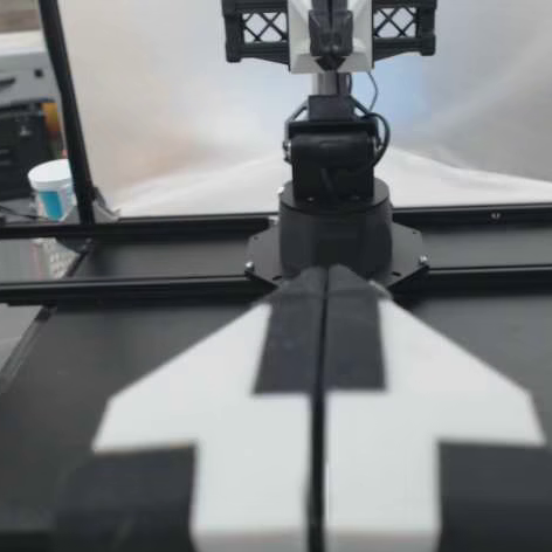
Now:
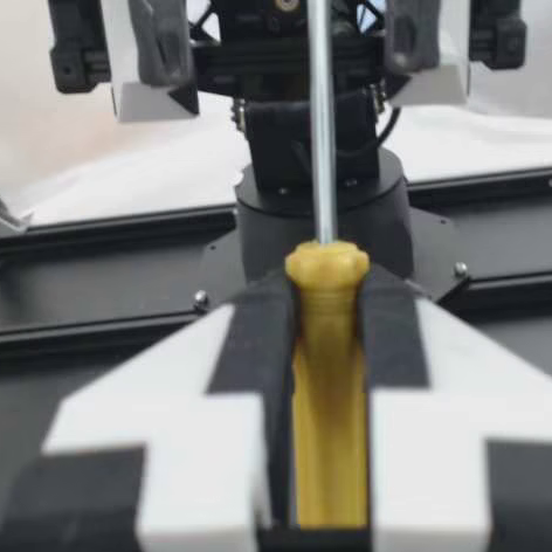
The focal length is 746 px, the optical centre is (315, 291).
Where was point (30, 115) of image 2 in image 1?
[129, 138]
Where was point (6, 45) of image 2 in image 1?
[120, 89]
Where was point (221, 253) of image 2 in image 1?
[263, 240]
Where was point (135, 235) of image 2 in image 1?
[196, 229]
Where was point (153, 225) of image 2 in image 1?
[210, 222]
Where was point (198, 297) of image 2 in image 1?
[248, 265]
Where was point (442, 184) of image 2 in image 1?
[417, 210]
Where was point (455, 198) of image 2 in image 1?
[425, 220]
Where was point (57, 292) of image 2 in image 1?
[144, 261]
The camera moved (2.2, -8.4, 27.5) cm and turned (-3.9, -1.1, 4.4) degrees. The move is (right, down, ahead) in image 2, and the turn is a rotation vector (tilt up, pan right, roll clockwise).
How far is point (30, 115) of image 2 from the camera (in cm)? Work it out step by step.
Match in image 1: (129, 138)
Lens distortion: small
With the camera's turn undone = (129, 138) rotated by (3.9, 1.1, -4.4) degrees = (128, 100)
Parallax in x = 128 − 30 = 98 px
Pixels from centre = 128 − 315 = -187 px
Depth = (focal length × move right − pixels from centre × move ahead) ÷ parallax = (746 × 2.2 − (-187) × 27.5) ÷ 98 = (1641.2 − (-5142.5)) ÷ 98 = 6783.7 ÷ 98 = 69.2 cm
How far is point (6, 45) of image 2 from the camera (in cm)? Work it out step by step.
Match in image 1: (120, 89)
Lens distortion: small
With the camera's turn undone = (120, 89) rotated by (3.9, 1.1, -4.4) degrees = (114, 50)
Parallax in x = 114 − 6 = 108 px
Pixels from centre = 114 − 315 = -201 px
Depth = (focal length × move right − pixels from centre × move ahead) ÷ parallax = (746 × 2.2 − (-201) × 27.5) ÷ 108 = (1641.2 − (-5527.5)) ÷ 108 = 7168.7 ÷ 108 = 66.4 cm
